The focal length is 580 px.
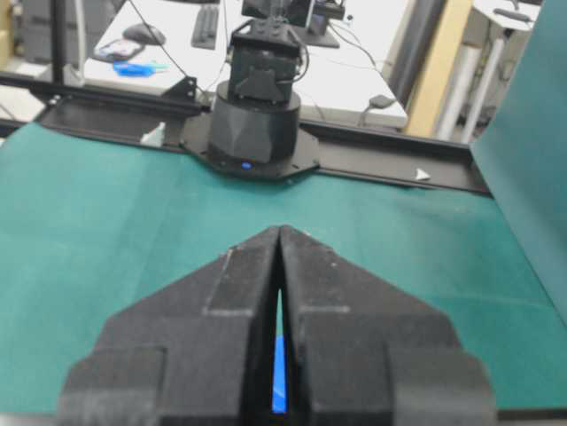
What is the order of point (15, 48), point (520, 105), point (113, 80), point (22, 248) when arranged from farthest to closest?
point (15, 48) → point (113, 80) → point (520, 105) → point (22, 248)

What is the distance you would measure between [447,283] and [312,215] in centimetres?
18.3

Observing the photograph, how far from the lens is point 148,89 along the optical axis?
104.8 centimetres

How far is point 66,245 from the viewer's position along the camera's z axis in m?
0.588

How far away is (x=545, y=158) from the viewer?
26.68 inches

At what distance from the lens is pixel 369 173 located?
84.9 cm

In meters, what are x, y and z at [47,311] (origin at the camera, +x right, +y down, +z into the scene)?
(-0.203, 0.078, 0.503)

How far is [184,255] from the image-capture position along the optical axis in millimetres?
605

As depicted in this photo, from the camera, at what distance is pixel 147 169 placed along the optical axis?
754 millimetres

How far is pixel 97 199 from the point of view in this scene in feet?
2.207

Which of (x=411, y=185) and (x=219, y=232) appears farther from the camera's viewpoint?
(x=411, y=185)

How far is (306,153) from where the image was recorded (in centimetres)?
82.2

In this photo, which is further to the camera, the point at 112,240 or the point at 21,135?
the point at 21,135

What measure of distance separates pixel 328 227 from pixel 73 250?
0.293 metres

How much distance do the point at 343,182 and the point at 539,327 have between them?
0.323 m

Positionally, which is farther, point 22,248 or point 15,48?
point 15,48

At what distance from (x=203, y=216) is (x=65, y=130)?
28.5cm

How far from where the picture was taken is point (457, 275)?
65.8 cm

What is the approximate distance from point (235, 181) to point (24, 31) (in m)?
2.801

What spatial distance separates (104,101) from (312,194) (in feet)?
1.284

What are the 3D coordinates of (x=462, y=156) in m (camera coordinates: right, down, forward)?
(0.305, -0.108, 0.961)

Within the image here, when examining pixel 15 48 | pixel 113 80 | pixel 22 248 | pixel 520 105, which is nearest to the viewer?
pixel 22 248

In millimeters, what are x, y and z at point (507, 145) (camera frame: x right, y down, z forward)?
(314, -104, 796)
